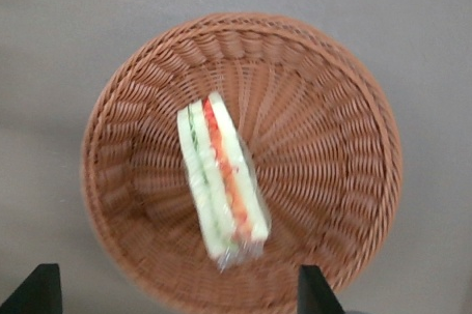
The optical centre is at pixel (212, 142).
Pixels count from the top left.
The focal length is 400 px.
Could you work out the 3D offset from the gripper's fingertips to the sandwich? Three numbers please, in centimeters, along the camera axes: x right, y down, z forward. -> (2.0, -2.0, 16.3)
